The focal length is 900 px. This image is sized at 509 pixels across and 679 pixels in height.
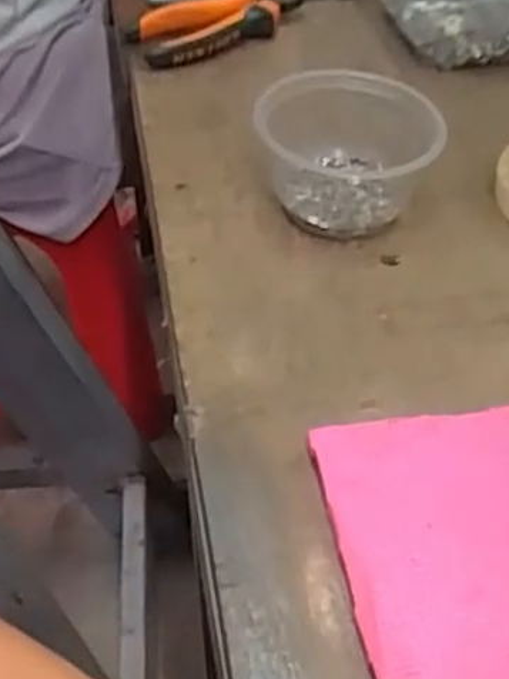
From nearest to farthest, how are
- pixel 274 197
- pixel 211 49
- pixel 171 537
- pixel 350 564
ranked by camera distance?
pixel 350 564, pixel 274 197, pixel 211 49, pixel 171 537

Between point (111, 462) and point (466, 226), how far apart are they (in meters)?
0.577

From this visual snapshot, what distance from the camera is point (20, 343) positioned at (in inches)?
34.78

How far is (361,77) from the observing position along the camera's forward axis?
1.899 feet

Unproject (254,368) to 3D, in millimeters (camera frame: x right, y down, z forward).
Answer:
(0, 16, 498)

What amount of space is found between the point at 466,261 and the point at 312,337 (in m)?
0.117

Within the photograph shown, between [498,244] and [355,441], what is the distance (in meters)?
0.196

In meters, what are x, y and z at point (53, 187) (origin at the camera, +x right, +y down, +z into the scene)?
(-0.212, -0.159, 0.985)

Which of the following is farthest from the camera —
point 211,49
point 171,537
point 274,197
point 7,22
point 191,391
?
point 171,537

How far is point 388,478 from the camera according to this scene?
438 mm

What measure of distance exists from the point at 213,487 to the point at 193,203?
22.5 centimetres

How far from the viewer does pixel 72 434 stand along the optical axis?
3.261ft

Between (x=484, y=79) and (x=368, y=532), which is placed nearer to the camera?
(x=368, y=532)

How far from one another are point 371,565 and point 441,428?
3.48 inches

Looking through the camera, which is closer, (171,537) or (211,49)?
(211,49)

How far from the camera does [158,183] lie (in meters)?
0.610

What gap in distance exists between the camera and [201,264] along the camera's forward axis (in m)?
0.560

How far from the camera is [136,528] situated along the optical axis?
1.031 meters

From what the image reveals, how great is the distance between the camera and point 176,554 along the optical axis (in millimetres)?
1186

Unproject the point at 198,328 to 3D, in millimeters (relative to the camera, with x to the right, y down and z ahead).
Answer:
(-32, -6, 523)

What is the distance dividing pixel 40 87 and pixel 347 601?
70.9cm

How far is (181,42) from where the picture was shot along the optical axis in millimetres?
699
